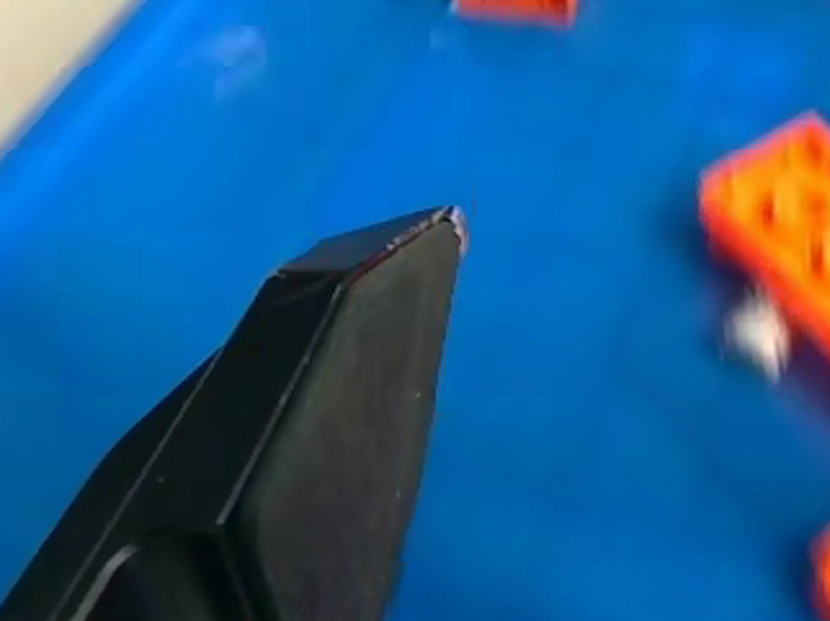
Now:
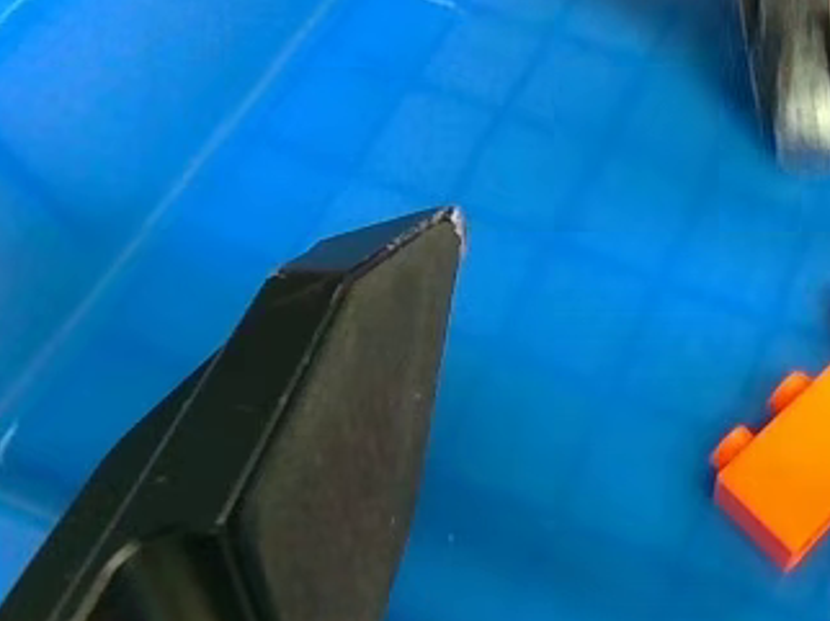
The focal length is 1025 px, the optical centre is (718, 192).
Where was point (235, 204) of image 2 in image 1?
hidden
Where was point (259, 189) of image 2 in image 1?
hidden
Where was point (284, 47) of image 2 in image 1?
[293, 173]
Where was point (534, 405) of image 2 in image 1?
[596, 550]
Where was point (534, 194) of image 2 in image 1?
[572, 318]
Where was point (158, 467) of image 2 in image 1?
on the gripper
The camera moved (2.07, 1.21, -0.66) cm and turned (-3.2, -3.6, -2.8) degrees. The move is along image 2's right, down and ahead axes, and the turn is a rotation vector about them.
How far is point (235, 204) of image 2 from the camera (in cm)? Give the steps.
In image 1: hidden, so can't triangulate
Depth by eye ≈ 20.5 cm
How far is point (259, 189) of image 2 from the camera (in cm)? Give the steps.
In image 1: hidden, so can't triangulate
Depth by eye ≈ 20.7 cm
